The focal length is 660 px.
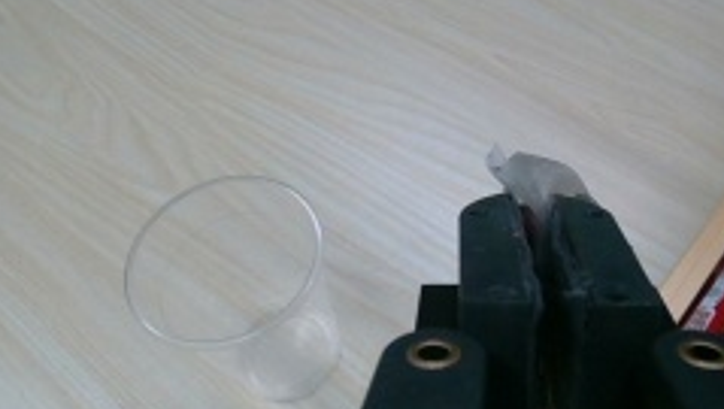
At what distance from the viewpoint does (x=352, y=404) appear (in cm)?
30.3

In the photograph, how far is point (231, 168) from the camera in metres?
0.39

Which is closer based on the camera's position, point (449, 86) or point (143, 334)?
point (143, 334)

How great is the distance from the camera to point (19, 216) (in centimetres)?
39.5

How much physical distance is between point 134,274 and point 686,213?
264 mm

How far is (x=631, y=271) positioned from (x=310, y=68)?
365 millimetres

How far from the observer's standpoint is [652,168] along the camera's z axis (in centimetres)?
34.7

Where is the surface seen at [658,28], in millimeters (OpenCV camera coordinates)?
(193, -115, 404)

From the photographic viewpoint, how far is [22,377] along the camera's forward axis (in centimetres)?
33.9

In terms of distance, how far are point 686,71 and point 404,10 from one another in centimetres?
18.8

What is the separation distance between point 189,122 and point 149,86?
44 millimetres

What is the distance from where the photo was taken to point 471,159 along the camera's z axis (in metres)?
0.37

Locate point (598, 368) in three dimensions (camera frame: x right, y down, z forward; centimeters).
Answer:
(2.8, 2.0, 7.5)

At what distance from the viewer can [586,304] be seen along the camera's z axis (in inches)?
2.95

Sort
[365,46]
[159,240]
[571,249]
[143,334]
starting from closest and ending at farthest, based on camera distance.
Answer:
[571,249] → [159,240] → [143,334] → [365,46]

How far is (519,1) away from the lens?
0.43 meters

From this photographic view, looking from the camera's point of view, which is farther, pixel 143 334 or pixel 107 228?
pixel 107 228

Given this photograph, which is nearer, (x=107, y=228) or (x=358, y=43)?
(x=107, y=228)

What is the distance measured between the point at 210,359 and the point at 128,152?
0.14m

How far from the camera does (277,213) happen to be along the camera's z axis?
0.918 ft

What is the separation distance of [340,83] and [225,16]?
10.7 centimetres

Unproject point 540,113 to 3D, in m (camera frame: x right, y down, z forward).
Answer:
(0.106, -0.054, 0.379)

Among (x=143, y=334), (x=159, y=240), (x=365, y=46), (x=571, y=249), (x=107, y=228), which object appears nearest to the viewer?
(x=571, y=249)
